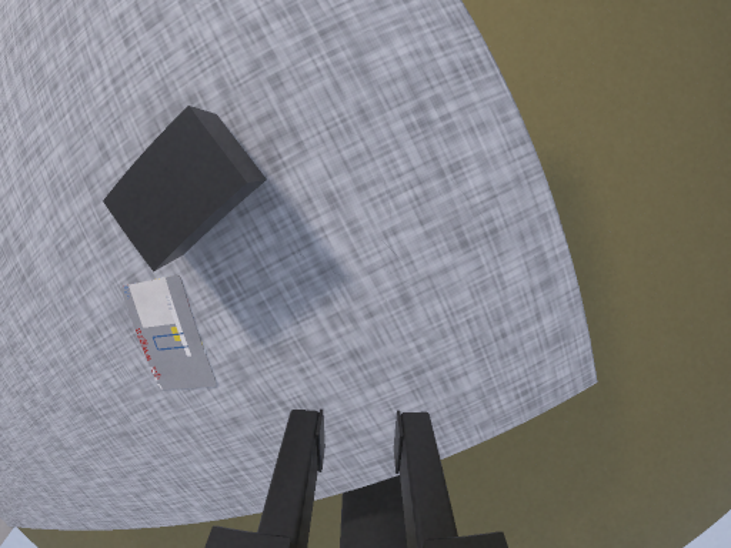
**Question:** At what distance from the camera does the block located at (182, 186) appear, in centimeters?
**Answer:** ~16.6 cm

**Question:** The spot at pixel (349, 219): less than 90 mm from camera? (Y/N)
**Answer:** N

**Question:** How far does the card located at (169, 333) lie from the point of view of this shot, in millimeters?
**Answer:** ~230 mm

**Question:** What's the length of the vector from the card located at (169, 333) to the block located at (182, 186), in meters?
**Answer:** ~0.117 m

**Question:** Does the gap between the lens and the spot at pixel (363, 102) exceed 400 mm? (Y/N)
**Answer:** N

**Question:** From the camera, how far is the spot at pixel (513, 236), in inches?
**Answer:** ~8.4 in

